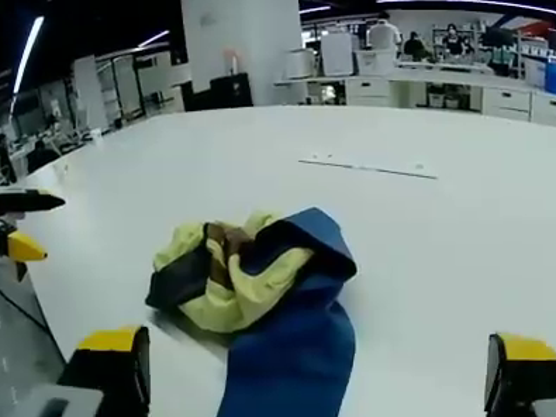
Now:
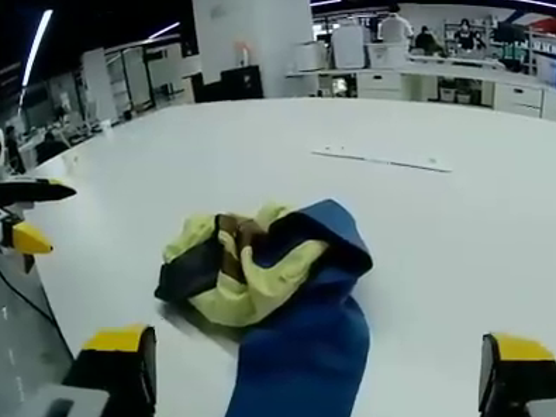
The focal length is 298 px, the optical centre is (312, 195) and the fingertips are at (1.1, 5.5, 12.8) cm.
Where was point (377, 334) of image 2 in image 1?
[363, 339]
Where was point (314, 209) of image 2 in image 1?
[299, 217]
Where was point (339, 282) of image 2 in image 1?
[325, 288]
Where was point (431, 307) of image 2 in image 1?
[417, 311]
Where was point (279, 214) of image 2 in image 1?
[266, 222]
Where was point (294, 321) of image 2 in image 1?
[282, 327]
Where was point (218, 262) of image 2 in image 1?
[207, 270]
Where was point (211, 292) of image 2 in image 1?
[200, 299]
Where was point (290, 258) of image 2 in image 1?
[276, 265]
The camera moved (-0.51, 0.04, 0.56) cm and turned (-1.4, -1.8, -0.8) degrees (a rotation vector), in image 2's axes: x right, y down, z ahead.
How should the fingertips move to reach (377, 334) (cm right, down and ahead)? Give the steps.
In image 1: (363, 339)
Lens distortion: too large to triangulate
Depth by eye ≈ 22.6 cm
Right of the camera ≈ 5.5 cm
Down from the camera ≈ 11.7 cm
Offset = (right, down, depth) - fingertips = (5.5, 11.7, 22.6) - (1.1, 5.5, 12.8) = (4.4, 6.2, 9.8) cm
Would the fingertips close on that exact spot? no
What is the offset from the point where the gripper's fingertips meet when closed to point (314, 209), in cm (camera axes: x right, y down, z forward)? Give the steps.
In image 1: (299, 217)
Lens distortion: small
Without the rotation = (299, 217) rotated by (1.4, 1.8, 0.8) degrees = (308, 210)
Shift in x = 308 - 314 = -6 px, too small to triangulate
Depth by eye ≈ 26.6 cm
Right of the camera = (x - centre x) · depth / focal length = (314 - 312) · 26.6 / 298 = 0.2 cm
Down from the camera = (y - centre y) · depth / focal length = (209 - 195) · 26.6 / 298 = 1.2 cm
Offset = (right, down, depth) - fingertips = (0.2, 1.2, 26.6) - (1.1, 5.5, 12.8) = (-0.9, -4.3, 13.8) cm
Would the fingertips close on that exact spot? no
